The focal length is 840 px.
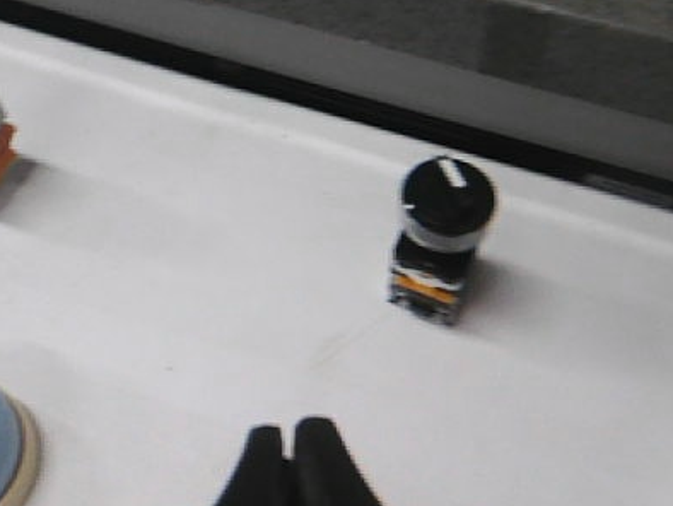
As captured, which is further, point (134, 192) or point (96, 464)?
point (134, 192)

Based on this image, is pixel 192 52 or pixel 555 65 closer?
pixel 555 65

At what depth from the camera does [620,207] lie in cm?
37.9

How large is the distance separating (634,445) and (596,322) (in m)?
0.05

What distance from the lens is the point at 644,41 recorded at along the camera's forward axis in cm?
30.5

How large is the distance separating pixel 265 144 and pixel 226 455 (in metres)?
0.15

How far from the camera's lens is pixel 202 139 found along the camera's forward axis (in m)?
0.39

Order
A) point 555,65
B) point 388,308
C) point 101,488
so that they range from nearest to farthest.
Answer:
point 101,488, point 555,65, point 388,308

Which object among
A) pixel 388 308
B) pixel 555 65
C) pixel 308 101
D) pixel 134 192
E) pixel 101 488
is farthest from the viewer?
pixel 308 101

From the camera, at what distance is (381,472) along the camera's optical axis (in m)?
0.31

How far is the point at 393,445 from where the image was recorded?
1.039 ft

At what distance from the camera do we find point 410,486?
30.9 cm

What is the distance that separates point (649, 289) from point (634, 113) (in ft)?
0.24

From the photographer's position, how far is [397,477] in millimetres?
310

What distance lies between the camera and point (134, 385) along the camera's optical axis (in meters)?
0.33

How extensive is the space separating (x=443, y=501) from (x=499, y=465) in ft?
0.08

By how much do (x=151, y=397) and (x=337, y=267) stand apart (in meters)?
0.09

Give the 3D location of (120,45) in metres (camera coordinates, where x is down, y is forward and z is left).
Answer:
(-0.106, 0.427, 0.111)

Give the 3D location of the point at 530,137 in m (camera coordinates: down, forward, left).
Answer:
(-0.052, 0.388, -0.088)

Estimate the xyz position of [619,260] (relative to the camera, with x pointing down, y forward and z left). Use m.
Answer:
(0.003, 0.364, -0.119)

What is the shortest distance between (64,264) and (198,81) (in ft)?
0.39

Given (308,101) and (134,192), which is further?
(308,101)

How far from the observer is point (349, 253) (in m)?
0.36
